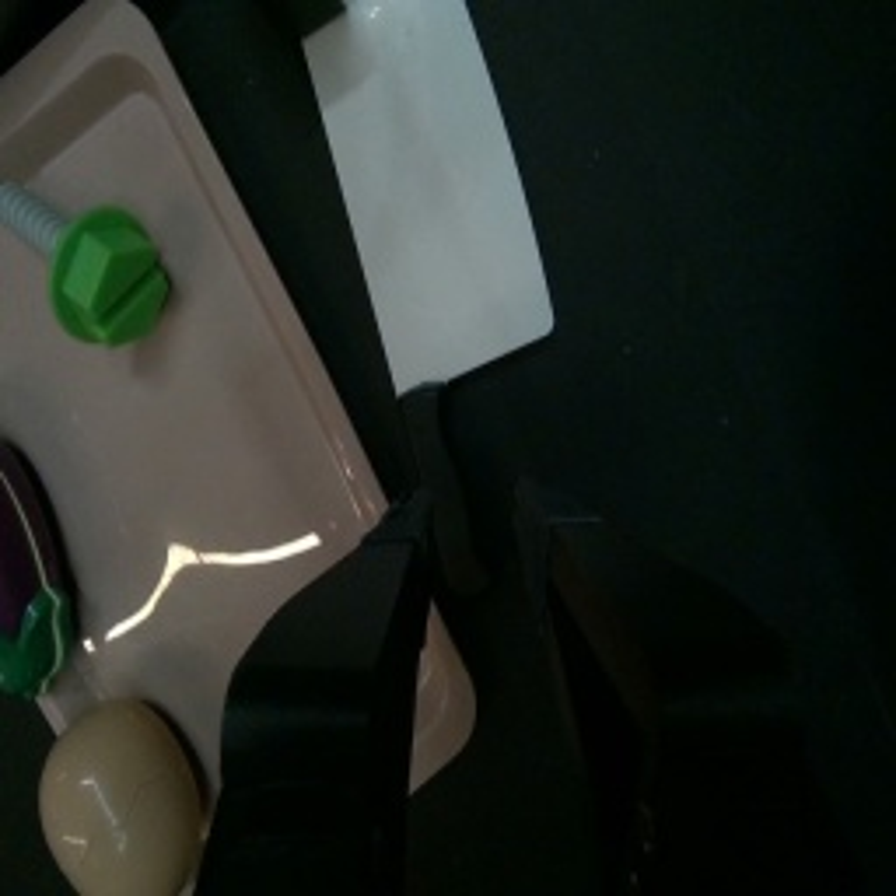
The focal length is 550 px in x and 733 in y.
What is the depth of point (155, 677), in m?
0.208
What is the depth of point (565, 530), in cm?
11.2
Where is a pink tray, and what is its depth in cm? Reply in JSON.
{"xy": [246, 386], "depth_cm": 19.5}
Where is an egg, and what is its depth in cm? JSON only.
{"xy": [113, 799], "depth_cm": 17.6}
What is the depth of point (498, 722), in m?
0.201
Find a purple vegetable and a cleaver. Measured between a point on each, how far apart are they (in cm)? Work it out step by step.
Purple vegetable: at (22, 561), depth ≈ 19.1 cm
Cleaver: at (439, 194), depth ≈ 18.4 cm
Offset in the image plane ≈ 17.4 cm
Depth offset = 19.1 - 18.4 = 0.7 cm
Distance = √(offset in the image plane² + depth offset²) = √(17.4² + 0.7²) = 17.4 cm
